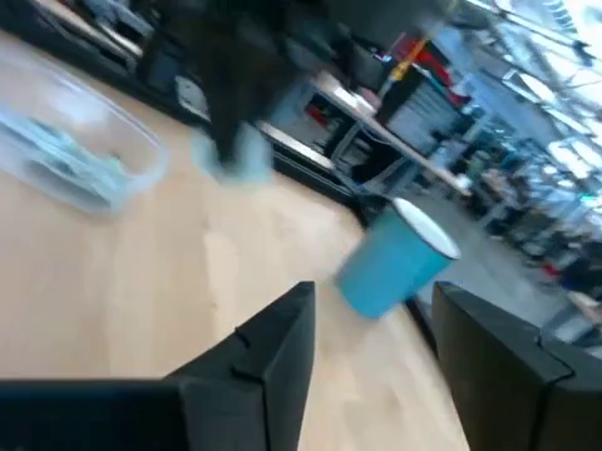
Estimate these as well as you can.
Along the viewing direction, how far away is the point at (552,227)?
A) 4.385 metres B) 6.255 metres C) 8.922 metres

A

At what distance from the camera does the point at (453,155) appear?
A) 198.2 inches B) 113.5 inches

B

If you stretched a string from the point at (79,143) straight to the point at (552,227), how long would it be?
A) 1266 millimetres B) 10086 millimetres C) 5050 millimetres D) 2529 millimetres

C

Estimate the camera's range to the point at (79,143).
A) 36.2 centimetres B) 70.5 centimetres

A

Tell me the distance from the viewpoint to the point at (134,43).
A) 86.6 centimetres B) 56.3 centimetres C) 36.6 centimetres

B

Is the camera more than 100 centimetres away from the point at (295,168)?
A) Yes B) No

B

